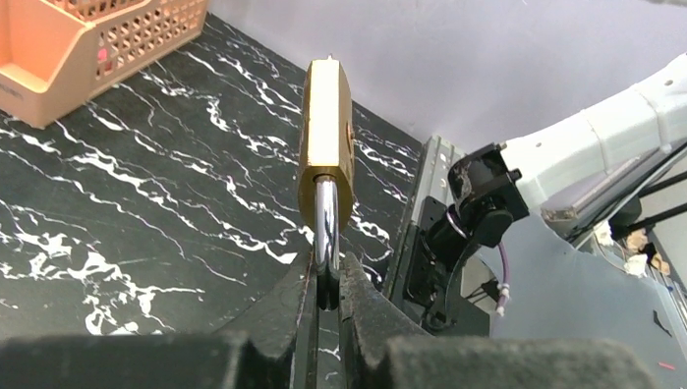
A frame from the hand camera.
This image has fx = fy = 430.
Query: Estimate how far from the lens point (2, 220) is. [metres]
Result: roughly 0.321 metres
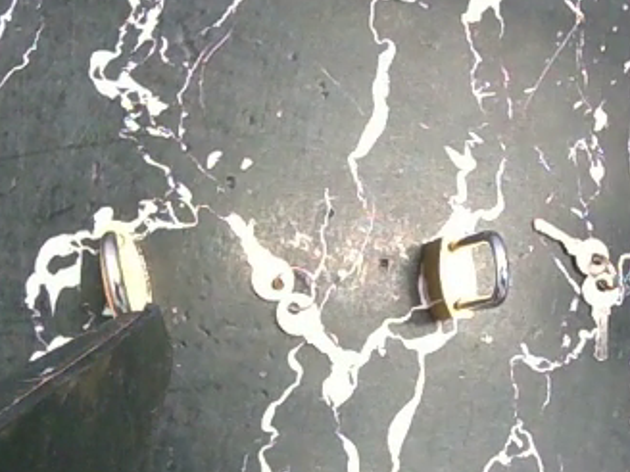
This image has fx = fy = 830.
Query: Estimate how far from the lens point (106, 426) is. [metres]
Result: roughly 0.126 metres
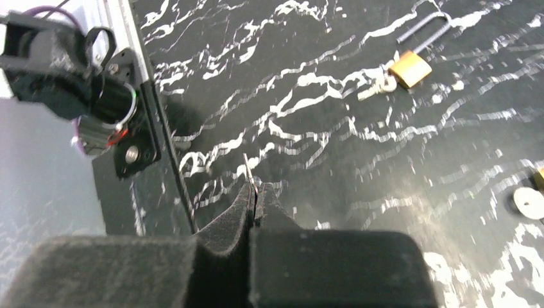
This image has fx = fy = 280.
Query: Estimate how far from the lens point (350, 146) is. [metres]
Result: roughly 0.277 metres
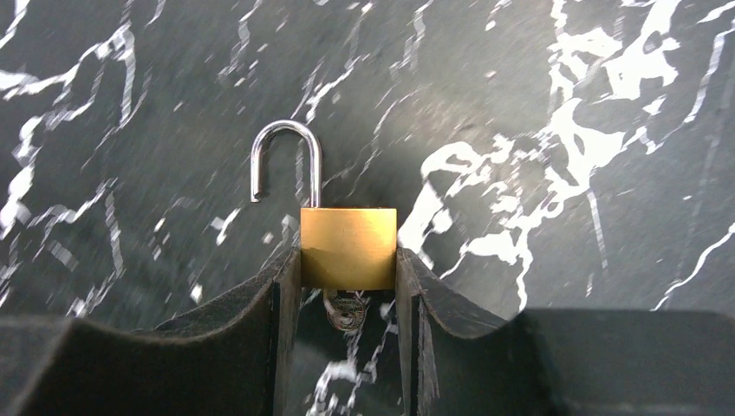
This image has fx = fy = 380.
Query: Estimate how far from the lens point (569, 217) is. [metres]
Result: roughly 0.145 metres
